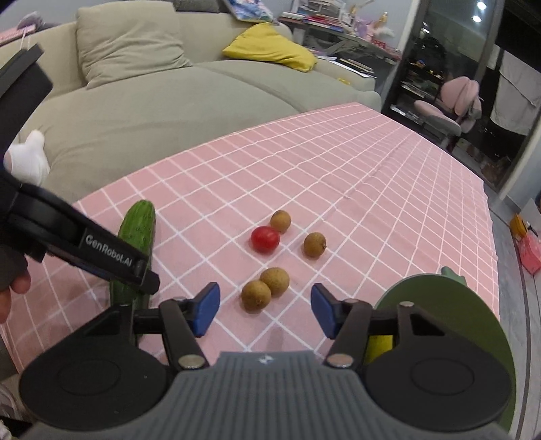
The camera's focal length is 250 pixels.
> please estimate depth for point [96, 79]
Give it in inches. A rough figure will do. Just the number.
21
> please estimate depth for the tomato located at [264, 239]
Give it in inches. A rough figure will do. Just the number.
10
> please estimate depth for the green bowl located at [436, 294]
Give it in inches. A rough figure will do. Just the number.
7
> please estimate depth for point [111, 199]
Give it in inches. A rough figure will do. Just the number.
11
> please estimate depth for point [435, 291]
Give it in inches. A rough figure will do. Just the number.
7
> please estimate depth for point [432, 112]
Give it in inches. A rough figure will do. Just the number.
61
